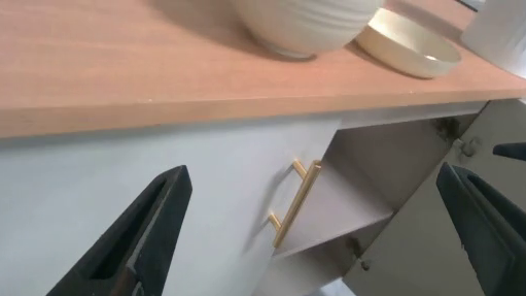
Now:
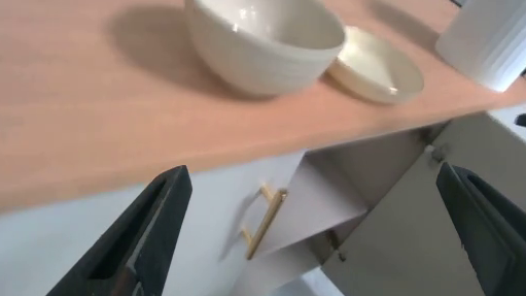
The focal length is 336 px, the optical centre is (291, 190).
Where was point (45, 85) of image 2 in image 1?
[76, 26]
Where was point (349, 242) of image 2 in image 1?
[372, 250]
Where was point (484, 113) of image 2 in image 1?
[517, 100]
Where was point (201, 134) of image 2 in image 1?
[236, 82]
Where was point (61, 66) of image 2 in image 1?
[92, 14]
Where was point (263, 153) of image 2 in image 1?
[301, 107]
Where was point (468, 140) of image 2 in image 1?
[501, 130]
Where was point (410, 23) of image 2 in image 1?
[432, 19]
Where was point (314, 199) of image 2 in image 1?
[337, 201]
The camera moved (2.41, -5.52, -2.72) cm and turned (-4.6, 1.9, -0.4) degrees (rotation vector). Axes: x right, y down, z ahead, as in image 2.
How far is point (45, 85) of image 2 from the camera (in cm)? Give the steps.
Match in image 1: (76, 26)
Lens distortion: small
With the camera's turn undone = (76, 26) rotated by (4.6, -1.9, 0.4) degrees = (51, -15)
Shift in y = -15 − 85 = -100 px
Pixels from centre = -15 − 190 = -205 px
Depth = (focal length × move down − pixels from centre × move ahead) ÷ shift = (336 × (-5.52) − (-205) × (-2.72)) ÷ (-100) = (-1854.72 − 557.6) ÷ (-100) = -2412.32 ÷ (-100) = 24.1 cm
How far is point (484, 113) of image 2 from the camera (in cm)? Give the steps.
Match in image 1: (517, 100)
Lens distortion: small
With the camera's turn undone = (517, 100) rotated by (4.6, -1.9, 0.4) degrees = (507, 74)
Shift in y = 74 − 113 = -39 px
Pixels from centre = 74 − 190 = -116 px
Depth = (focal length × move down − pixels from centre × move ahead) ÷ shift = (336 × (-5.52) − (-116) × (-2.72)) ÷ (-39) = (-1854.72 − 315.52) ÷ (-39) = -2170.24 ÷ (-39) = 55.6 cm
